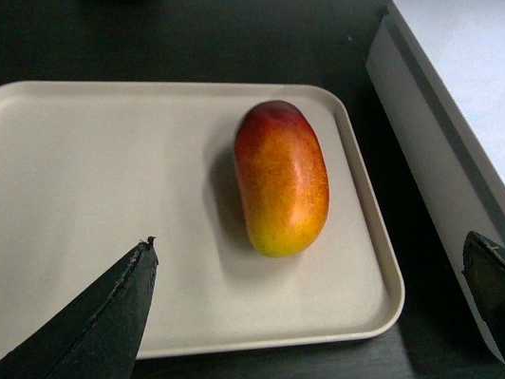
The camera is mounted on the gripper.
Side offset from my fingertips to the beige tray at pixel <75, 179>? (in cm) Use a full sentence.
The sideways correction needed to align the end effector with the beige tray at pixel <75, 179> is 15.3 centimetres to the left.
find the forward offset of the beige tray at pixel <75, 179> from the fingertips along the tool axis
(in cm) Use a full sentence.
For the fingertips to be even with the beige tray at pixel <75, 179>, the arm must advance 15.6 centimetres.
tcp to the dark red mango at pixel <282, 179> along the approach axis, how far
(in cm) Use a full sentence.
The forward distance from the fingertips along the tool axis to the dark red mango at pixel <282, 179> is 11.3 centimetres.
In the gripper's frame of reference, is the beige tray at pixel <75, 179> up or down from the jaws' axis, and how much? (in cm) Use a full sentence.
The gripper's vertical error to the beige tray at pixel <75, 179>, expressed in its own frame, is 8.3 centimetres down.
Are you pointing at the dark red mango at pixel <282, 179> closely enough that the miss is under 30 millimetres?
Nope
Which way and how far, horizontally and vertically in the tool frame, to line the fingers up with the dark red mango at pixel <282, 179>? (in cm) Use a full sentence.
In the gripper's frame, pointing the fingers straight at the dark red mango at pixel <282, 179> calls for a shift of 0.4 centimetres to the left and 5.4 centimetres down.
